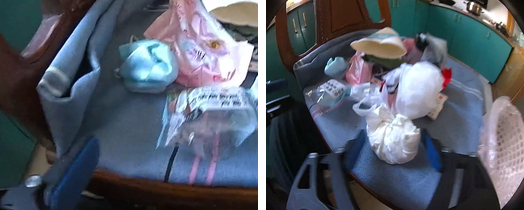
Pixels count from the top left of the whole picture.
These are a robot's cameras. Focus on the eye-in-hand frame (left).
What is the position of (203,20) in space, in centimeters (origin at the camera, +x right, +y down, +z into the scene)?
(7.6, -8.9, 20.5)

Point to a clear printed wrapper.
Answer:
(210, 119)

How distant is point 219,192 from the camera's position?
0.16 m

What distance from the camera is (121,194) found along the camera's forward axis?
20.4 centimetres

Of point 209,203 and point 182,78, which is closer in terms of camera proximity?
point 209,203

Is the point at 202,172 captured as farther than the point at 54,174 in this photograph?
Yes

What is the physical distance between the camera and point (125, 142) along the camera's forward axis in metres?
0.20

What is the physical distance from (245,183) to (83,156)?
13.1 cm

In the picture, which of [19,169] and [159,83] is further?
[19,169]

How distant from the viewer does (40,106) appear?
17.2cm

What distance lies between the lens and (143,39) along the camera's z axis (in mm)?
288

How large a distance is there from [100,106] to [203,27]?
0.450 feet

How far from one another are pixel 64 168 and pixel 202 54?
18.5cm

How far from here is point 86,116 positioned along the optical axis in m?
0.22

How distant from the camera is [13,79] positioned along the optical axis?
144mm

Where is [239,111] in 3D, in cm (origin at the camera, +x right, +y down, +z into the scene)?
(8.4, 0.7, 15.3)

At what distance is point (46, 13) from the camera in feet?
0.62

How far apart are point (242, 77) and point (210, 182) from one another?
0.354 ft
